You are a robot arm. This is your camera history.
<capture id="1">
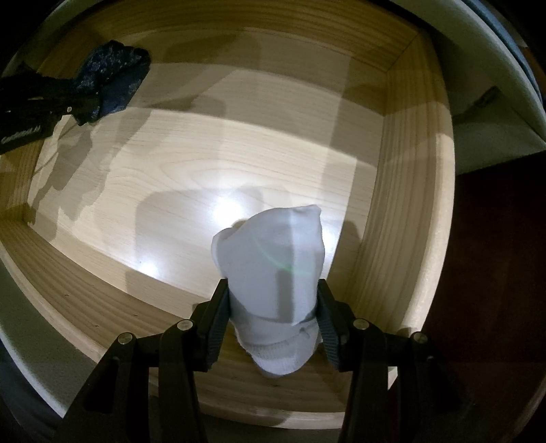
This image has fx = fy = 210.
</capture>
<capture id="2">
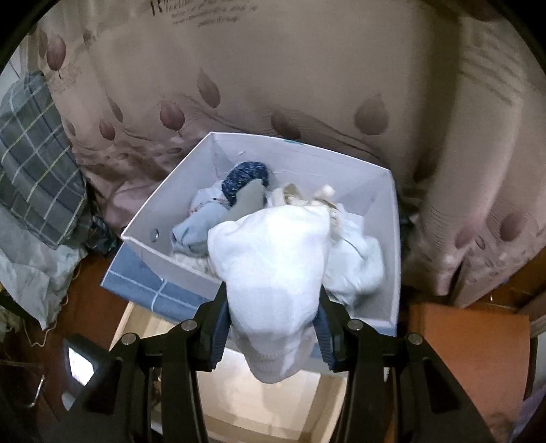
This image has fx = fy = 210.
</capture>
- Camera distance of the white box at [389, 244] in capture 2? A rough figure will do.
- I'd say 21 cm.
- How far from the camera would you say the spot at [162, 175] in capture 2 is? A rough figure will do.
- About 60 cm from the camera.
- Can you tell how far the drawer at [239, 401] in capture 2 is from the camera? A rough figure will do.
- Approximately 30 cm.
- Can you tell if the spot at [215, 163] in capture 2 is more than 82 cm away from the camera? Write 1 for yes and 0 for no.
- 0
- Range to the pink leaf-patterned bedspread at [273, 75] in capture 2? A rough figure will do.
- 26 cm or so.
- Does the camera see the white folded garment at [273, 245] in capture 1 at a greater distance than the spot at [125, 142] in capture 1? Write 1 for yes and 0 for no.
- 0
